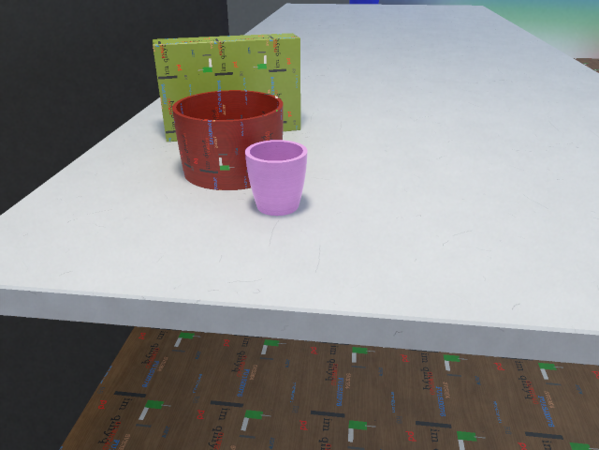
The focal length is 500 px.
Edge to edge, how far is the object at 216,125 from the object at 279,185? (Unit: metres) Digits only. 0.018
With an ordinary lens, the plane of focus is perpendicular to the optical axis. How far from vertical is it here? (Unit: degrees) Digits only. 30
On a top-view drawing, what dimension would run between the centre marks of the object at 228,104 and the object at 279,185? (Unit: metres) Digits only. 0.104
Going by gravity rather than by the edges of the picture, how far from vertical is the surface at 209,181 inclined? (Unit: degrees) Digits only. 4
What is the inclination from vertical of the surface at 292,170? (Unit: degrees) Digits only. 3
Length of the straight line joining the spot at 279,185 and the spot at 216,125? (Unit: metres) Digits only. 0.092
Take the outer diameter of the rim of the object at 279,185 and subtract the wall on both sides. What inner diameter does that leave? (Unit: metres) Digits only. 0.049
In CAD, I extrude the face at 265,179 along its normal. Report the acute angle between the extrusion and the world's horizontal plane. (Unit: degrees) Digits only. 6
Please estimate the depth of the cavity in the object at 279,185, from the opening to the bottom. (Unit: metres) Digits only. 0.054
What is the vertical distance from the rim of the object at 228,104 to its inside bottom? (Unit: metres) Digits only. 0.071
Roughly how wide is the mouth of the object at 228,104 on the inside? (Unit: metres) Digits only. 0.108
